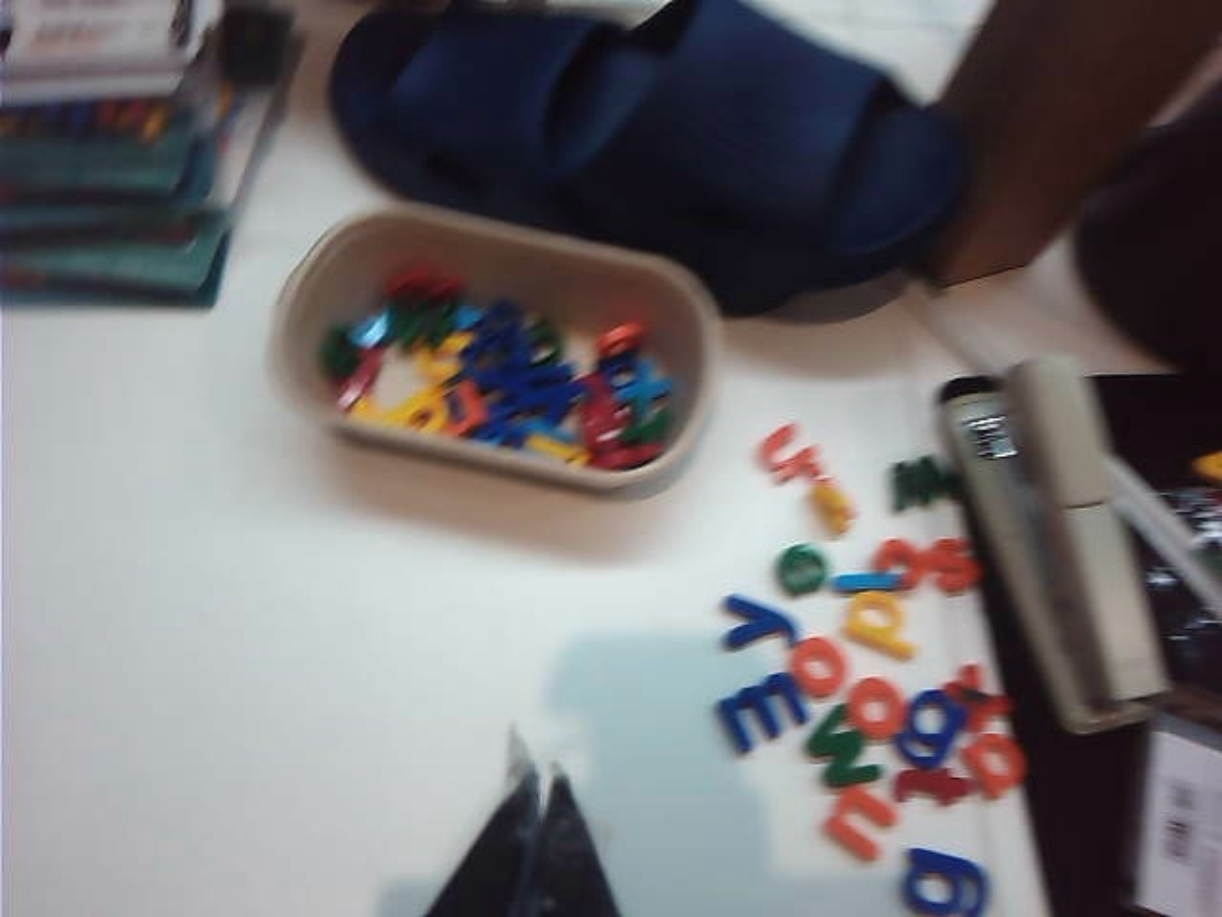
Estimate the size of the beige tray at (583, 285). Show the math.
Real size ≈ 19.0 cm
Edges: (279, 298), (709, 393)
Size in pixels = √((709 − 279)² + (393 − 298)²) = 440 px
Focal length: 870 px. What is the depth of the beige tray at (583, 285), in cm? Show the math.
Distance from the camera = focal length × real size ÷ size in pixels = 870 × 19.0 ÷ 440 = 37.6 cm
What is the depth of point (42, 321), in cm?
41.6
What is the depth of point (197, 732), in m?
0.345
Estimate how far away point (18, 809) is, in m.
0.328
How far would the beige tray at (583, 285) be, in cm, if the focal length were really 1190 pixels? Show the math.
Distance from the camera = focal length × real size ÷ size in pixels = 1190 × 19.0 ÷ 440 = 51.4 cm
